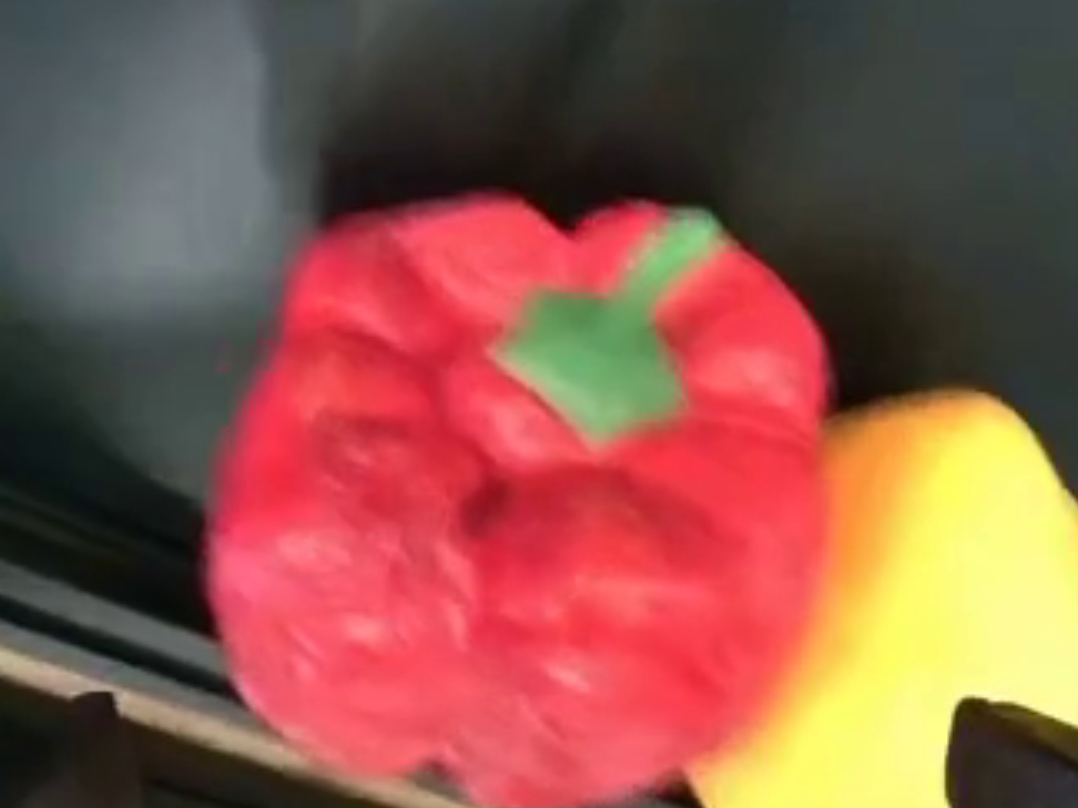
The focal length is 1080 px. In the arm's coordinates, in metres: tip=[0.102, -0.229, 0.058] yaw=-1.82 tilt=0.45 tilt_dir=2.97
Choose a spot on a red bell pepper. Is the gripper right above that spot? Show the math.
Red bell pepper: pixel (510, 493)
Going straight down, the gripper lands at: (549, 735)
Error right in the image: about -0.003 m
Error up in the image: about 0.018 m
Image right, in the arm's axes = (cos(yaw), sin(yaw)) = (cos(-1.82), sin(-1.82)) = (-0.247, -0.969)
Image up, in the arm's axes = (-sin(yaw), cos(yaw)) = (0.969, -0.247)
Move = error right * image right + error up * image up = -0.003 * (-0.247, -0.969) + 0.018 * (0.969, -0.247) = (0.018, -0.002) m
New position = tip + move = (0.102, -0.229) + (0.018, -0.002) = (0.120, -0.231) m
Length of the move = sqrt(0.018^2 + (-0.002)^2) = 0.018 m
Lined up (within 0.02 m)? 0.018 < 0.02, so yes
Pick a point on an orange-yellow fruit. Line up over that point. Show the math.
Orange-yellow fruit: pixel (926, 666)
Going straight down, the gripper lands at: (549, 735)
Error right in the image: about 0.050 m
Error up in the image: about -0.014 m (measured parallel to the ground, though from here the point appears above the landing spot)
Image right, in the arm's axes = (cos(yaw), sin(yaw)) = (cos(-1.82), sin(-1.82)) = (-0.247, -0.969)
Image up, in the arm's axes = (-sin(yaw), cos(yaw)) = (0.969, -0.247)
Move = error right * image right + error up * image up = 0.050 * (-0.247, -0.969) + (-0.014) * (0.969, -0.247) = (-0.026, -0.045) m
New position = tip + move = (0.102, -0.229) + (-0.026, -0.045) = (0.076, -0.274) m
Length of the move = sqrt((-0.026)^2 + (-0.045)^2) = 0.052 m
Already lined up (within 0.02 m)? 0.052 >= 0.02, so no
